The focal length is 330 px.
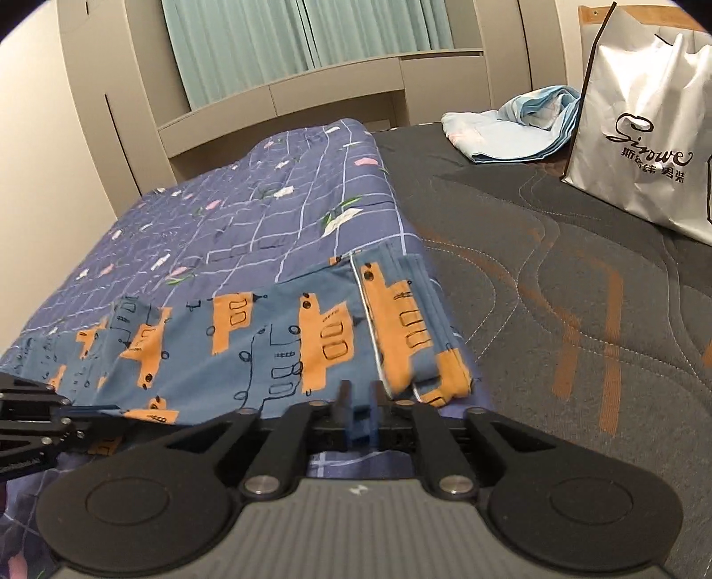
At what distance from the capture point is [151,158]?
1.52 m

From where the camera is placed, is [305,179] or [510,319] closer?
[510,319]

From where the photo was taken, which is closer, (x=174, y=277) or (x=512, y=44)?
(x=174, y=277)

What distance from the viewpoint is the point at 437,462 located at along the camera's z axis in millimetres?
64

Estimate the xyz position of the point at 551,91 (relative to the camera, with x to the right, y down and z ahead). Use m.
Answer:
(0.531, -0.605, 0.649)

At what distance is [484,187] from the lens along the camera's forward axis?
0.52 m

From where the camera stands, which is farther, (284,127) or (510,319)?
(284,127)

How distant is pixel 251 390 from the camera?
0.22 metres

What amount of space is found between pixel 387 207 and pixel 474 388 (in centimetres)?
25.0

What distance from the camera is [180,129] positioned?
1.46 m

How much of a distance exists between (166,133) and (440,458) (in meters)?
2.07

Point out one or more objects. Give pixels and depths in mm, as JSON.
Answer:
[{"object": "dark grey mattress", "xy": [579, 312], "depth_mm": 257}]

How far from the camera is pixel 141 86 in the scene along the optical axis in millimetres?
1236

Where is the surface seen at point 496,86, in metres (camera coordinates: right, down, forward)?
(0.751, -1.229, 1.393)

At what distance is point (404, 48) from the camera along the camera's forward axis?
160.5 centimetres

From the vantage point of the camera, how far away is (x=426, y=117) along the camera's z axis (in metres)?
1.53

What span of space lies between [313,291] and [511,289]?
19.3 cm

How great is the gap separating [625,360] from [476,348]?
133 millimetres
